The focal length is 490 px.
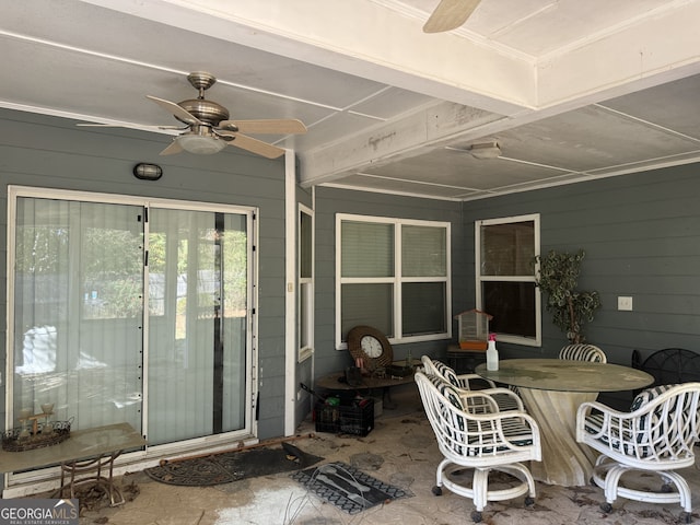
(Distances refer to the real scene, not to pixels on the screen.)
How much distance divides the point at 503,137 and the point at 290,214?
1.96m

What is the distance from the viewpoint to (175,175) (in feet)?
13.0

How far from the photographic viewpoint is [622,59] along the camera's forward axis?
2.24m

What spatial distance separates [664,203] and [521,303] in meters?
1.90

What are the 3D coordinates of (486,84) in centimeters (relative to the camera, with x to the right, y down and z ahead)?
(68, -88, 244)

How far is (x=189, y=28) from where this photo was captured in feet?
5.92

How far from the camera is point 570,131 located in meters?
3.60

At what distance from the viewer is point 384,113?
11.2ft

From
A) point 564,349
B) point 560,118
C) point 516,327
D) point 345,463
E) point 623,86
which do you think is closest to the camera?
point 623,86

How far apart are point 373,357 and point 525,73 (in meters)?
3.61

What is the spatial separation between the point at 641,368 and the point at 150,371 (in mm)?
4357

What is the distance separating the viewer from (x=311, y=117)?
11.6 feet

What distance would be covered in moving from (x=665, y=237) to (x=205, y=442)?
14.9 ft

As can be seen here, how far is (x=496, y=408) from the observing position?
11.1ft

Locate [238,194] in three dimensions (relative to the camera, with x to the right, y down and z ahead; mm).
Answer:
(-965, -594, 4262)

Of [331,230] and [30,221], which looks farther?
[331,230]

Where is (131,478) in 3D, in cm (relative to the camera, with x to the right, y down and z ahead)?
(-159, 158, 358)

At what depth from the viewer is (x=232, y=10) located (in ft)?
5.71

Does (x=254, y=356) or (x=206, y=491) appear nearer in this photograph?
(x=206, y=491)

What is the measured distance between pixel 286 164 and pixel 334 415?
2.38 meters

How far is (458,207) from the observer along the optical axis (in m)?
6.66

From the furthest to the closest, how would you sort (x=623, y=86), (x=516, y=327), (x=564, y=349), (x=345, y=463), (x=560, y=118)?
(x=516, y=327) → (x=564, y=349) → (x=345, y=463) → (x=560, y=118) → (x=623, y=86)
